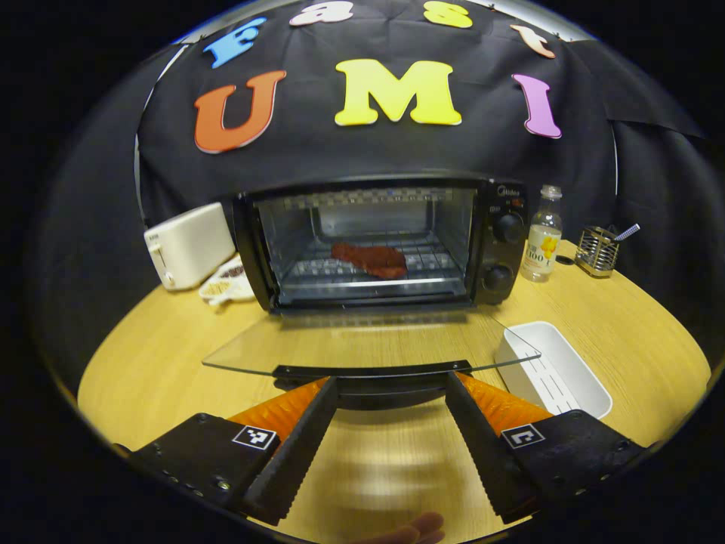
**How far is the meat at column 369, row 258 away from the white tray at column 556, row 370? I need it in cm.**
My estimate is 28.3 centimetres.

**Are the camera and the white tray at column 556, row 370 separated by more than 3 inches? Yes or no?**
Yes

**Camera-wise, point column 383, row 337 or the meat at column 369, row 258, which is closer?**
Point column 383, row 337, I think.

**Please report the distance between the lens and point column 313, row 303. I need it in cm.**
About 29.8 centimetres.

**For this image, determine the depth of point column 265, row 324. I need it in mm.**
Point column 265, row 324 sits about 317 millimetres away.

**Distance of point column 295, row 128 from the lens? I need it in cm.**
48.7 centimetres, roughly.

